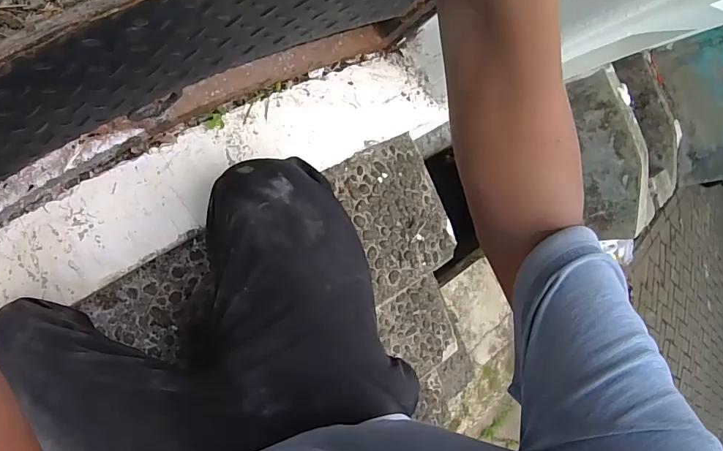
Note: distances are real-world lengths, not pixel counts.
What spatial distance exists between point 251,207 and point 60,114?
22.3 cm

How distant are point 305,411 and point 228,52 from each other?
39.8 cm

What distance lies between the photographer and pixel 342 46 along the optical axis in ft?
2.187

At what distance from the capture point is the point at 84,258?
478 millimetres

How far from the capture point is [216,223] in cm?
49.1

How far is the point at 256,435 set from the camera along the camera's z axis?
1.371 ft

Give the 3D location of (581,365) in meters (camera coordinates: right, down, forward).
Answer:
(0.130, 0.073, 0.227)

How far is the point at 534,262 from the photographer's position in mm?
269

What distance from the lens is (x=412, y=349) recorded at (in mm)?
977

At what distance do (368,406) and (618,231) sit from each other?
1.876 meters

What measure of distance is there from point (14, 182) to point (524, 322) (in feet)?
1.786

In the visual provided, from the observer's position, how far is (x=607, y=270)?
0.829 feet

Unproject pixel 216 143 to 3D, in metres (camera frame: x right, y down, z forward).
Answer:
(-0.194, -0.116, 0.587)

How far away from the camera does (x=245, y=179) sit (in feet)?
1.598

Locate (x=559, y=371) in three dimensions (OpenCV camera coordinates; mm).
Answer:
(123, 81, 242)

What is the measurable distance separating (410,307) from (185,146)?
0.613 meters

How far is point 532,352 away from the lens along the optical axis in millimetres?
265
